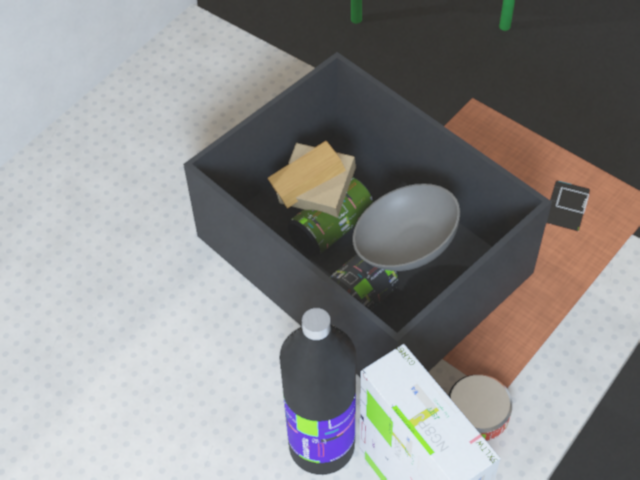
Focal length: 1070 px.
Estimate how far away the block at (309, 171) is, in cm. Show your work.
Real size ≈ 9.9 cm
Edge pixels: (278, 192), (336, 155)
Size in pixels = √((336 − 278)² + (192 − 155)²) = 69 px
Depth = focal length × real size ÷ size in pixels = 1070 × 9.9 ÷ 69 = 153.5 cm
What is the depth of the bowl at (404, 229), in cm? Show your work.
Real size ≈ 15.3 cm
Edge pixels: (357, 253), (457, 203)
Size in pixels = √((457 − 357)² + (253 − 203)²) = 112 px
Depth = focal length × real size ÷ size in pixels = 1070 × 15.3 ÷ 112 = 146.2 cm
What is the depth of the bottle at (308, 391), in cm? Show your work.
Real size ≈ 8.3 cm
Edge pixels: (283, 391), (355, 391)
Size in pixels = 355 − 283 = 72 px
Depth = focal length × real size ÷ size in pixels = 1070 × 8.3 ÷ 72 = 123.3 cm
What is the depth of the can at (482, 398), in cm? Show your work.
Real size ≈ 8.5 cm
Edge pixels: (464, 377), (506, 427)
Size in pixels = √((506 − 464)² + (427 − 377)²) = 65 px
Depth = focal length × real size ÷ size in pixels = 1070 × 8.5 ÷ 65 = 139.9 cm
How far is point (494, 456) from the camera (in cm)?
115.2
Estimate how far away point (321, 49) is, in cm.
270.1
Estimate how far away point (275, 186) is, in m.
1.532
